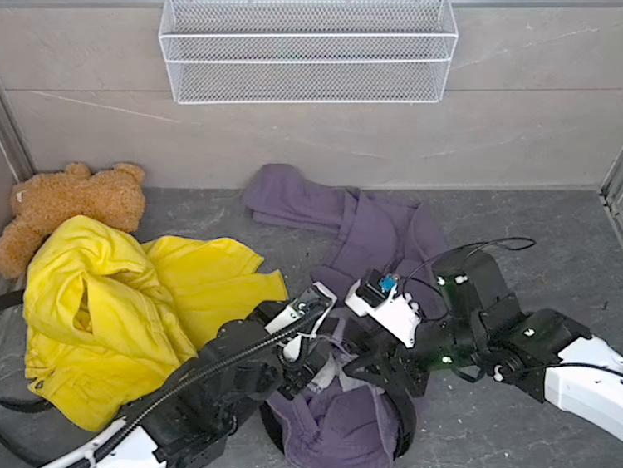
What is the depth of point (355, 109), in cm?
111.5
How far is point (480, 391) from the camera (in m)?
0.957
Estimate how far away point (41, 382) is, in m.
0.951
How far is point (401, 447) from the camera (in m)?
0.816
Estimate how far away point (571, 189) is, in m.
1.255
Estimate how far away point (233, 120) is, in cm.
113.9
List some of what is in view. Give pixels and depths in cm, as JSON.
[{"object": "white wire mesh basket", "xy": [232, 59], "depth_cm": 95.1}, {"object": "brown teddy bear", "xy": [117, 196], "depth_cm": 108.8}]
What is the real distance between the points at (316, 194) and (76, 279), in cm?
50.7
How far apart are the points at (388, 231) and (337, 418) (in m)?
0.386
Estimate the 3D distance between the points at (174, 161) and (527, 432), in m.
0.803
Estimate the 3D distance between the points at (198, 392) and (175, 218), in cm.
63.7
